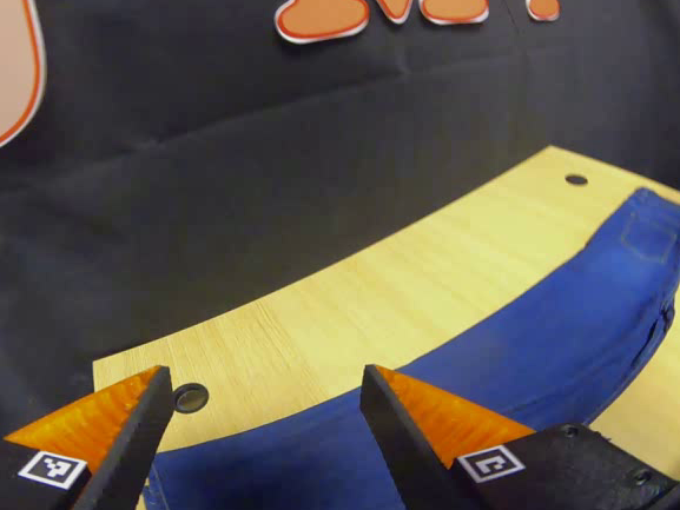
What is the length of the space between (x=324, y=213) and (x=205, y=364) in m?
0.27

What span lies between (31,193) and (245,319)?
0.33 metres

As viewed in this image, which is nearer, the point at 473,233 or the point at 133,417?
the point at 133,417

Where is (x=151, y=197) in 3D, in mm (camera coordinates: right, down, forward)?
(-200, -68, 360)

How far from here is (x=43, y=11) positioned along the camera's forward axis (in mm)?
182

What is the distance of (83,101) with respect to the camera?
260mm

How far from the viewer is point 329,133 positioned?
433mm

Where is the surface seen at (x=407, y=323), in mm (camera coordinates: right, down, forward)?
(83, 94, 448)

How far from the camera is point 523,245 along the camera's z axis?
523mm

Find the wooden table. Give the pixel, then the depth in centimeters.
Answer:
(358,317), 47.0 centimeters

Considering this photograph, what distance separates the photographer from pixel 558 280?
43.8 centimetres

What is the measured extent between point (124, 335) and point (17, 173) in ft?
0.94

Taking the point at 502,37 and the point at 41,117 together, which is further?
the point at 502,37

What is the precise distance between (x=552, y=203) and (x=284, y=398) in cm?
55.1

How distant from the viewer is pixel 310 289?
52.3 cm

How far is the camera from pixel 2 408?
0.35 meters

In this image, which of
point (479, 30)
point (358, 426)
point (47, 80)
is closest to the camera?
point (47, 80)

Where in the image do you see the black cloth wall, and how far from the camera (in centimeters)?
(170, 137), 33.0 centimeters

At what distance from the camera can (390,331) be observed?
44.1 centimetres
